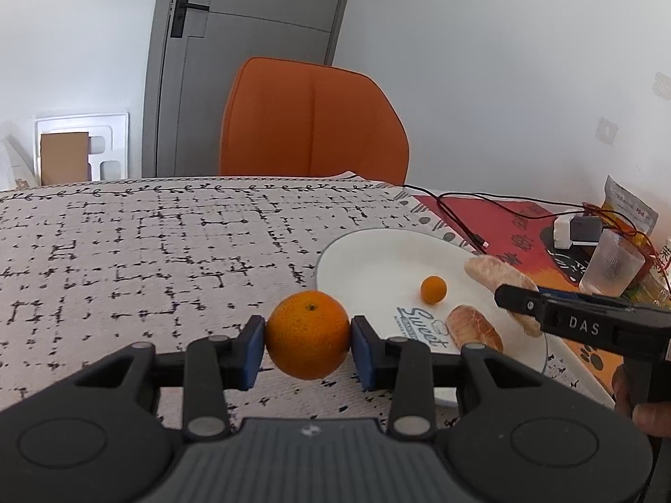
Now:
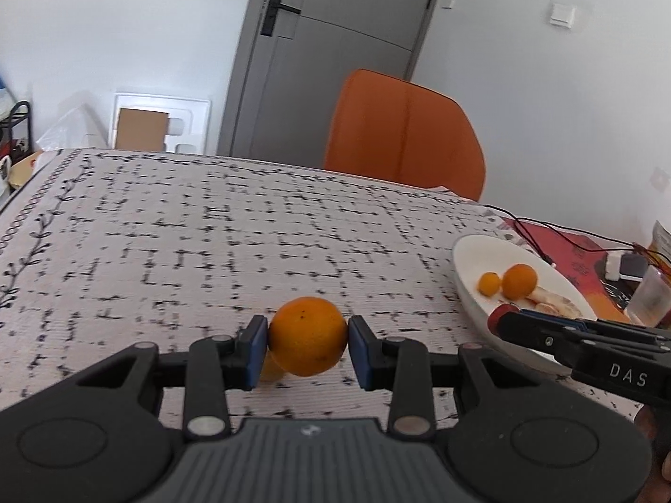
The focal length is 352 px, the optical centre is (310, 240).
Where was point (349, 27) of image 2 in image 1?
[262, 17]
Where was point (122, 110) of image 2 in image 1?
[43, 135]
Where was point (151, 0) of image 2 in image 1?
[60, 19]
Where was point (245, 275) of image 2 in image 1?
[71, 324]
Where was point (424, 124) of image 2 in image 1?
[333, 106]
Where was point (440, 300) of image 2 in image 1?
hidden
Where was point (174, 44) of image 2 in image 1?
[86, 61]
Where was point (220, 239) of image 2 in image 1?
[58, 282]
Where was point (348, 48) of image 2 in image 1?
[263, 38]
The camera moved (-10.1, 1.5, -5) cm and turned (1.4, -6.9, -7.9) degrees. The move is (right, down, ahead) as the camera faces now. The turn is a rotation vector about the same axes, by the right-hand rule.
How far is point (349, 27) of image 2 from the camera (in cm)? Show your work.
In image 1: (262, 17)
Lens distortion: too large to triangulate
Depth ≈ 144.5 cm
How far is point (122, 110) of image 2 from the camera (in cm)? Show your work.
In image 1: (43, 135)
Lens distortion: too large to triangulate
Depth ≈ 135.5 cm
